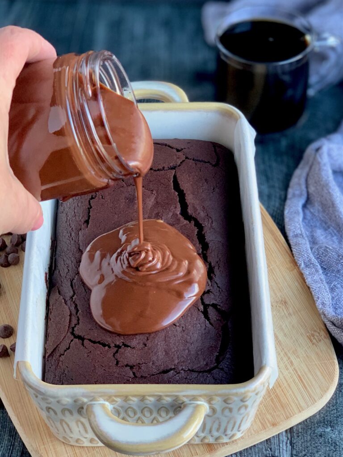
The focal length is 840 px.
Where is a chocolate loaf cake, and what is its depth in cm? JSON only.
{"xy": [205, 324], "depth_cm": 46.6}
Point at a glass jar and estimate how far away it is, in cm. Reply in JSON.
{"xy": [75, 126], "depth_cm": 41.1}
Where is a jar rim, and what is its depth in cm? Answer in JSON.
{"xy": [117, 84], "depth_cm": 47.4}
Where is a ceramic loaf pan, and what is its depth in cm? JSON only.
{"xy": [154, 403], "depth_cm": 42.1}
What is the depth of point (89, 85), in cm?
42.0
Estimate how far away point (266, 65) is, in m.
0.601
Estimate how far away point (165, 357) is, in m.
0.452
